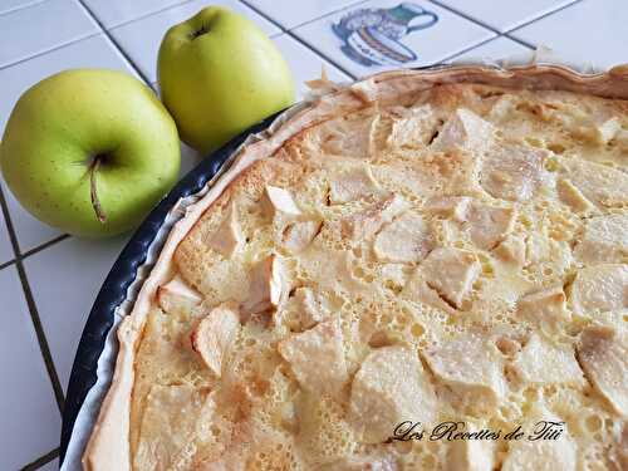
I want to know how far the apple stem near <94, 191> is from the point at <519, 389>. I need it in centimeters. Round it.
approximately 21 cm
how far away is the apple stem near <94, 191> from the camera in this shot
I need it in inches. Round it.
approximately 17 in
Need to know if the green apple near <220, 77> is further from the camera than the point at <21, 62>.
no
